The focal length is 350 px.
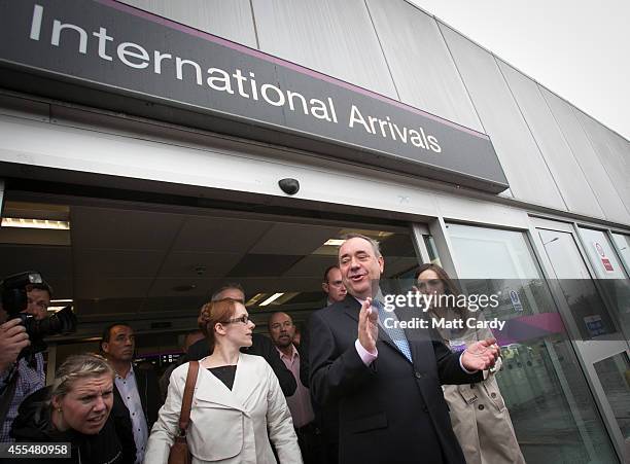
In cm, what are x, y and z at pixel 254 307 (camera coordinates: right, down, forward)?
(-148, 185, 850)

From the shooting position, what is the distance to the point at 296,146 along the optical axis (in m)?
2.15

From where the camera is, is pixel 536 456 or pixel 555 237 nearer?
pixel 536 456

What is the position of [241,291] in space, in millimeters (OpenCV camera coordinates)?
(-523, 425, 2459)

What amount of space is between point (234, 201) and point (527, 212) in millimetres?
3120

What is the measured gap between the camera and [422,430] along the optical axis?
1.29 m

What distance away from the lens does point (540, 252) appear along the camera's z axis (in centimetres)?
337

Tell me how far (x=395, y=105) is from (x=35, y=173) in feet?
7.56

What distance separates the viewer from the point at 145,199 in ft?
6.36

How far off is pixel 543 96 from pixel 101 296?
26.4ft

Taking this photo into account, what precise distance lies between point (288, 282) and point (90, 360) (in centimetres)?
541

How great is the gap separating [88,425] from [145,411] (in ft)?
3.85

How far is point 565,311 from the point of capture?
10.4 feet

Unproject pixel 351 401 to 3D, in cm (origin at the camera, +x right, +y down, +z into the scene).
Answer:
(14, 66, 135)

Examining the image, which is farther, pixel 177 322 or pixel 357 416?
pixel 177 322

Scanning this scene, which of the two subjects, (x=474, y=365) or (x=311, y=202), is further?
(x=311, y=202)

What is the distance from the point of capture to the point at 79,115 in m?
1.58

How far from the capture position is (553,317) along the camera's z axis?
304cm

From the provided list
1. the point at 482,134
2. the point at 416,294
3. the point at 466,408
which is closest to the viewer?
the point at 416,294

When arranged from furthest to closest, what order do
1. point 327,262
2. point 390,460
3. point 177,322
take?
point 177,322, point 327,262, point 390,460

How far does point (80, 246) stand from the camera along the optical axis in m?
3.95

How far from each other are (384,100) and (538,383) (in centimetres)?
252

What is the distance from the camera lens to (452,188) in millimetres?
2965
